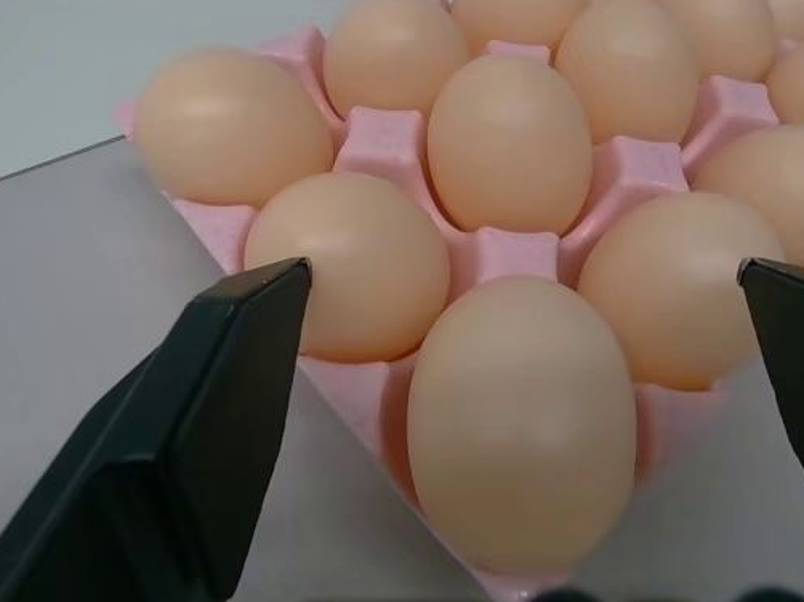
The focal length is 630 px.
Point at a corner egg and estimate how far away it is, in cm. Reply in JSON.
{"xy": [521, 423], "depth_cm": 8.6}
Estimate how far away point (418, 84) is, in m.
0.146
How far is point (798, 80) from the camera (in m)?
0.171
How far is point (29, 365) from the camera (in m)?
0.133
